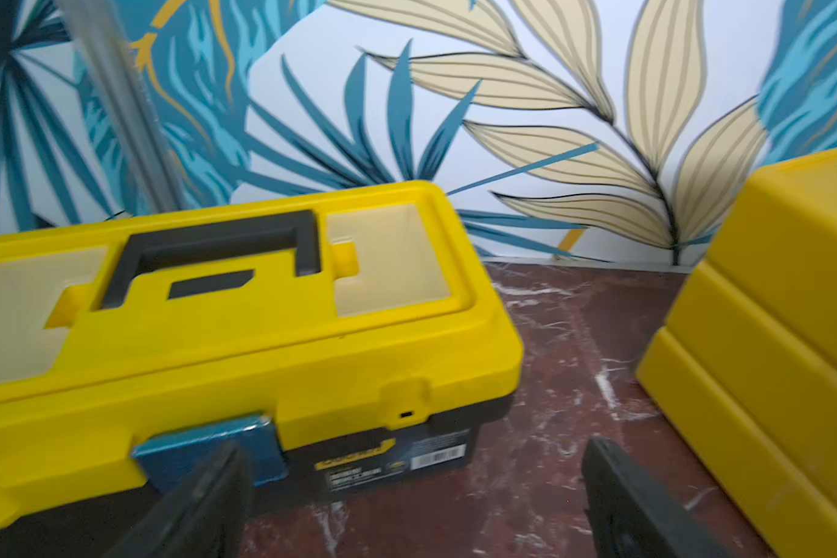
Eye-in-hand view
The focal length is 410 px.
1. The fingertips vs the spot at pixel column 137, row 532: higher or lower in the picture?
Higher
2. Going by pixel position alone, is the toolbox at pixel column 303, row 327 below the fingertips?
No
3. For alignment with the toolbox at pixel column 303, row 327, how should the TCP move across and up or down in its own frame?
6.1 centimetres to the left; 6.1 centimetres down
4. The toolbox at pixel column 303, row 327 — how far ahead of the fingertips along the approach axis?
Roughly 11.5 centimetres
